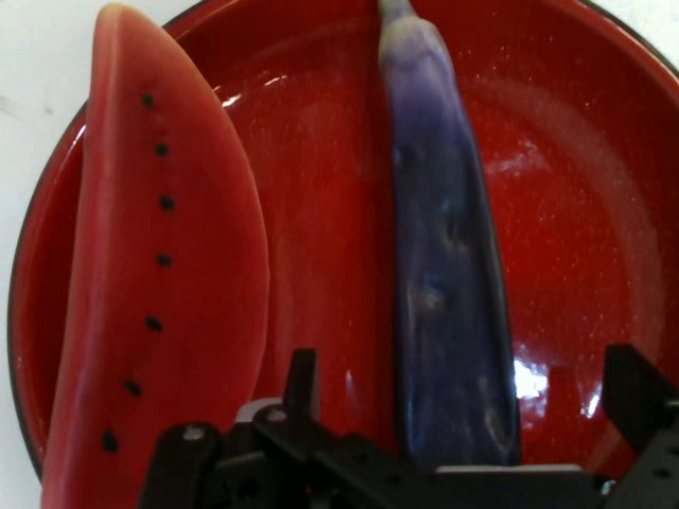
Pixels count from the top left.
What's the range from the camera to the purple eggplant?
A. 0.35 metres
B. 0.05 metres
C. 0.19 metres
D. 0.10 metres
C
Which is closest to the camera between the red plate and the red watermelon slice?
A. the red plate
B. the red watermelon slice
B
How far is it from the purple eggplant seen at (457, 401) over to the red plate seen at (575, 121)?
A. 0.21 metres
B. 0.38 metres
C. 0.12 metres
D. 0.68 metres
C
